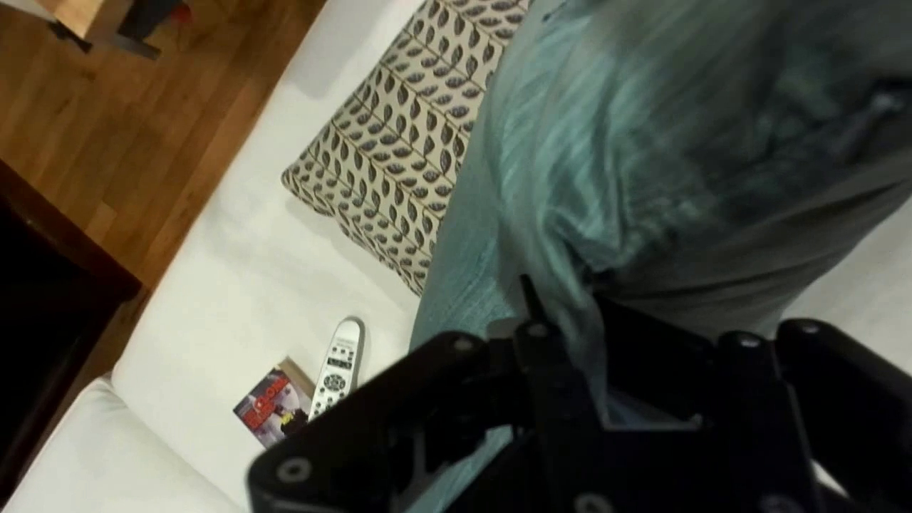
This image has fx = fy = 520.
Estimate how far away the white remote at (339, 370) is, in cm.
72.2
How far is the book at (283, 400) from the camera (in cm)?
75.3
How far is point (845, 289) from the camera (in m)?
0.57
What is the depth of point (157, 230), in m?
1.35
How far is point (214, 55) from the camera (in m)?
1.26
